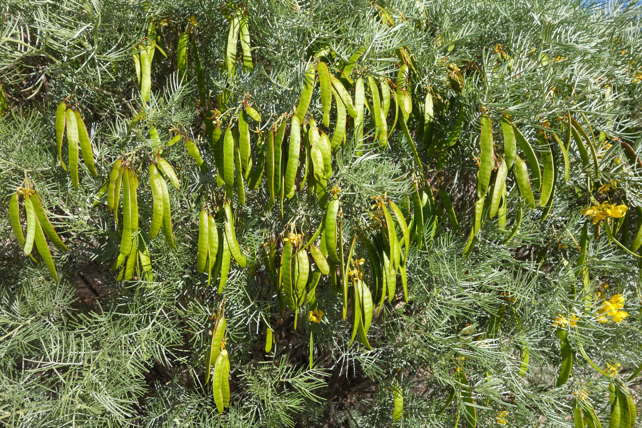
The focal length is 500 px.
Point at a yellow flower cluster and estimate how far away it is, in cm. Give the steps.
Position in the image: (604, 211)
Edges: (582, 213), (627, 208)
Apparent span = √((627 - 582)² + (213 - 208)²) = 45 px
Real span ≈ 3.9 cm
Distance from the camera = focal length × real span / apparent span = 500 × 3.9 / 45 = 43.3 cm
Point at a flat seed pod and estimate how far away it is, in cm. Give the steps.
Position in the image: (125, 218)
Edges: (124, 260), (126, 168)
Apparent span = √((126 - 124)² + (260 - 168)²) = 92 px
Real span ≈ 6.5 cm
Distance from the camera = focal length × real span / apparent span = 500 × 6.5 / 92 = 35.3 cm
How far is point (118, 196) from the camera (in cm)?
33.8
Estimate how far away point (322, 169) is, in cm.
34.7
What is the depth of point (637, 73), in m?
0.510
